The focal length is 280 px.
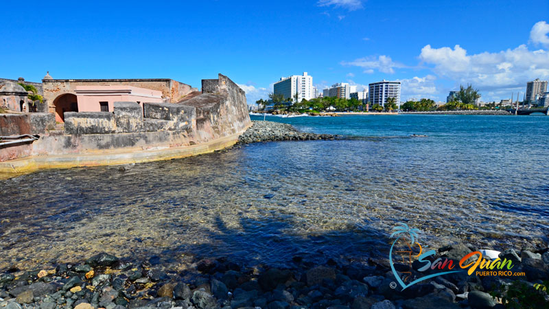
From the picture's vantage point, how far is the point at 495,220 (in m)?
5.68

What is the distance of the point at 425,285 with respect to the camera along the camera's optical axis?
326 centimetres

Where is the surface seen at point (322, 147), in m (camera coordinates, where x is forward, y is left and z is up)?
(18.50, -3.16, 0.43)

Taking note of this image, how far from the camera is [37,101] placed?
18.6 meters

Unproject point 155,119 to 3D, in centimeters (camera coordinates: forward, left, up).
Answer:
(1309, 550, 163)

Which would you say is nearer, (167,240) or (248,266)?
(248,266)

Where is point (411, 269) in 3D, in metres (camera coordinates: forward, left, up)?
(3.85, -1.86, -1.56)

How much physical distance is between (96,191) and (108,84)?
1251 cm

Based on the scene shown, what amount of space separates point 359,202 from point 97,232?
5.53 metres

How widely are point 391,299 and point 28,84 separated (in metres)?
31.8

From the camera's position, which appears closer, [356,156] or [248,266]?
[248,266]

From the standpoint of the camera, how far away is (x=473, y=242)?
470 centimetres

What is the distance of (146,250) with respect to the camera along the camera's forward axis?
448 centimetres

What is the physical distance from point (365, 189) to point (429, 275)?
4593 millimetres

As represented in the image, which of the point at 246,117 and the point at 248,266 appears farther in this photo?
the point at 246,117

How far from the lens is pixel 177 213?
20.1ft

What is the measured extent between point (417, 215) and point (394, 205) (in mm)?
682

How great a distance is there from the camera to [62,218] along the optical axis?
5742 mm

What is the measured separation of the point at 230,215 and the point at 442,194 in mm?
5628

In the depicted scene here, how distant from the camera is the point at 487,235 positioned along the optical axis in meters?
4.97

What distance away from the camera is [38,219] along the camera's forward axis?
568 centimetres

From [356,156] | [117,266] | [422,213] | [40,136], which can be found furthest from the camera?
[356,156]

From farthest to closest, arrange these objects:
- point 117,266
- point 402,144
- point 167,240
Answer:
point 402,144 > point 167,240 > point 117,266
